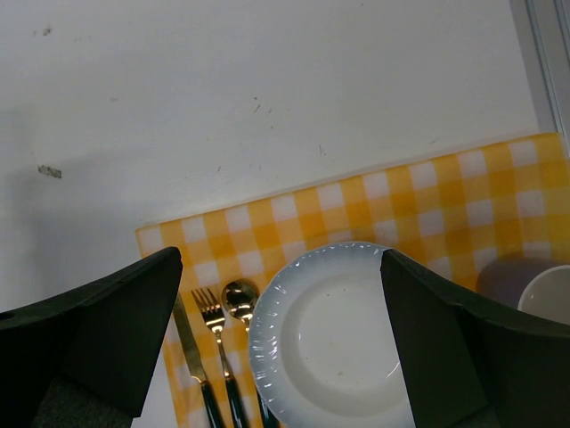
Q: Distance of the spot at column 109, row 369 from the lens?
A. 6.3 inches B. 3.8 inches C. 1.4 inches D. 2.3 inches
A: B.
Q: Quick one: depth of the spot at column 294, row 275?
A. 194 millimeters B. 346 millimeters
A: B.
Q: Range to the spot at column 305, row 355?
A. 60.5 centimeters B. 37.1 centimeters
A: B.
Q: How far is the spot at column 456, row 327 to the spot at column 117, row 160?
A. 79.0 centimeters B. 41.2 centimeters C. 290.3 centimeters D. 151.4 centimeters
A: B.
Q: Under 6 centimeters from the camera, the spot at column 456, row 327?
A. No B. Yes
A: A.
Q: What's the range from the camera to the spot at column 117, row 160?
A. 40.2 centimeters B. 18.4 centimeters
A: A.
